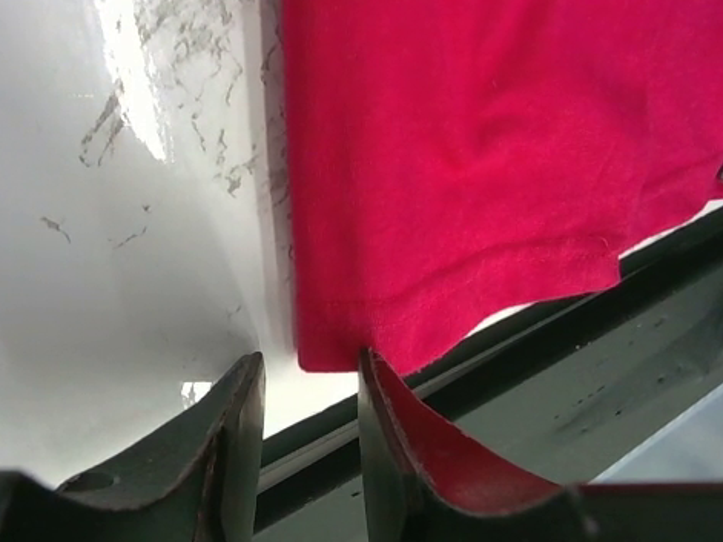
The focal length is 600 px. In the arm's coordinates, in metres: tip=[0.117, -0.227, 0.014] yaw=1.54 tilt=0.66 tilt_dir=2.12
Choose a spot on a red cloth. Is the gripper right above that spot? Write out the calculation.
Red cloth: pixel (522, 95)
Spot straight below the gripper: (305, 362)
Offset right in the picture ≈ 0.063 m
Offset up in the picture ≈ 0.058 m
Picture right, in the arm's axes = (cos(yaw), sin(yaw)) = (cos(1.54), sin(1.54)) = (0.031, 1.000)
Picture up, in the arm's axes = (-sin(yaw), cos(yaw)) = (-1.000, 0.031)
Move = offset right * picture right + offset up * picture up = 0.063 * (0.031, 1.000) + 0.058 * (-1.000, 0.031) = (-0.056, 0.065) m
Goal = tip + move = (0.117, -0.227) + (-0.056, 0.065) = (0.061, -0.162) m
Distance to move = sqrt((-0.056)^2 + 0.065^2) = 0.086 m
Lined up (within 0.02 m)? 0.086 >= 0.02, so no
